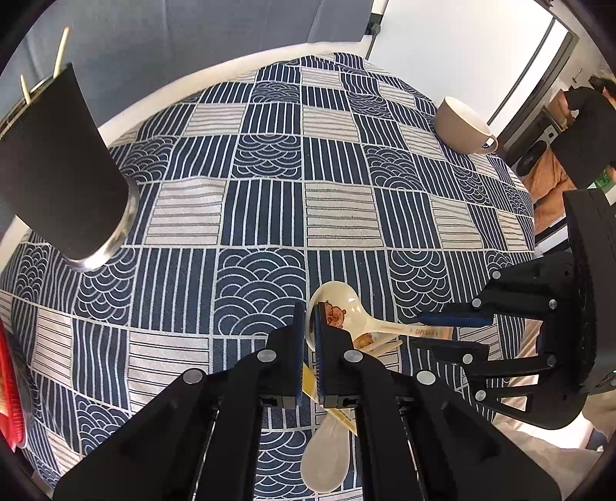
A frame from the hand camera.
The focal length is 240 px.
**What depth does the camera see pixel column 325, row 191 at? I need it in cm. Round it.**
23 centimetres

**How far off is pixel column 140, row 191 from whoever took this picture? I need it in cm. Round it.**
20 centimetres

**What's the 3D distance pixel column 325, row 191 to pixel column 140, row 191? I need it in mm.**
193 millimetres

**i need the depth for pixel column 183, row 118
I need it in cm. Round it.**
25 centimetres

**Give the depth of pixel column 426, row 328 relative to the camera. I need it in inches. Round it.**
6 inches

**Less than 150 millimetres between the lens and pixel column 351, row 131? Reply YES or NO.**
NO

